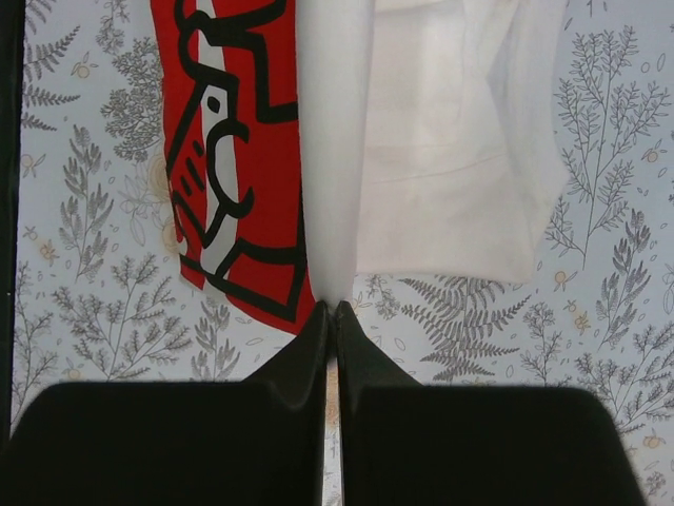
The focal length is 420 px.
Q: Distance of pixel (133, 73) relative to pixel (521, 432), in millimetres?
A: Roughly 317 millimetres.
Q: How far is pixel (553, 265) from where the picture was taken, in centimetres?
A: Roughly 31.1 centimetres.
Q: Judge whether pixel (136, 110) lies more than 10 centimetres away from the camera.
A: Yes.
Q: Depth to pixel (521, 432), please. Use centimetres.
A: Roughly 3.2 centimetres.
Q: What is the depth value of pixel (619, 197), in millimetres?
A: Roughly 302 millimetres.
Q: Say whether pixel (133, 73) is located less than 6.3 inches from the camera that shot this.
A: No.
